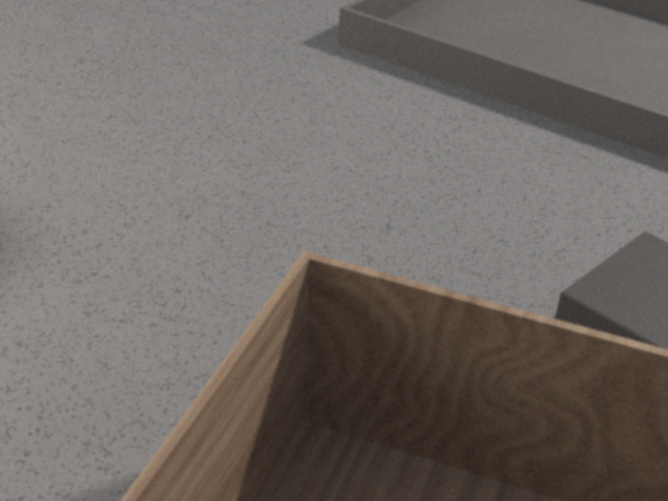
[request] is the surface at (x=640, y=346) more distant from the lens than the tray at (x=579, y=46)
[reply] No.
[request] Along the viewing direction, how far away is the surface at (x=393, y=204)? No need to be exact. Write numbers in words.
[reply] Five hundred fifty-six millimetres.
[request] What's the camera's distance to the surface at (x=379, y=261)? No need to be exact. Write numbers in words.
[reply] Five hundred ten millimetres.
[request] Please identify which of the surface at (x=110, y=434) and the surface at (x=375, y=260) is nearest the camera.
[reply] The surface at (x=110, y=434).
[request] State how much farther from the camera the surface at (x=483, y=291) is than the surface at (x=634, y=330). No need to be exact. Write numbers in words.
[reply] Sixty-six millimetres.
